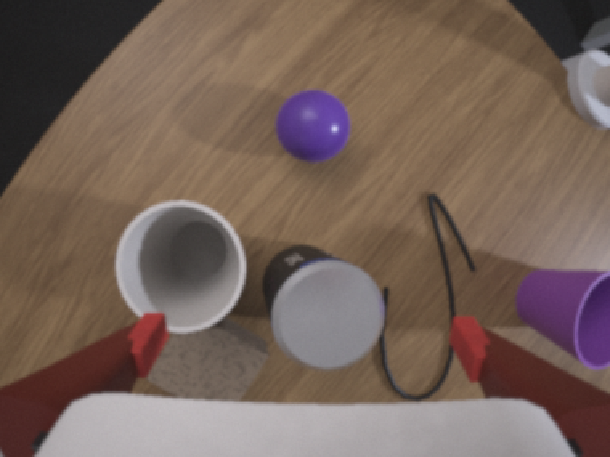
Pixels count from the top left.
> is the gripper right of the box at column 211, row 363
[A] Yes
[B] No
[A]
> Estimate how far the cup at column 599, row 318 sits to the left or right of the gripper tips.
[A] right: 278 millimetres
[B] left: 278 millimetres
[A]
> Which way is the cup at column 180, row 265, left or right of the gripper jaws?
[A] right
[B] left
[B]
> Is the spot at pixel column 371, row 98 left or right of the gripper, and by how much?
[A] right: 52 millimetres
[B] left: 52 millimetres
[A]
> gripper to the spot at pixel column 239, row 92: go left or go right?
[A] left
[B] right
[A]
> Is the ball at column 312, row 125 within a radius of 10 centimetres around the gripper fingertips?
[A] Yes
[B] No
[B]
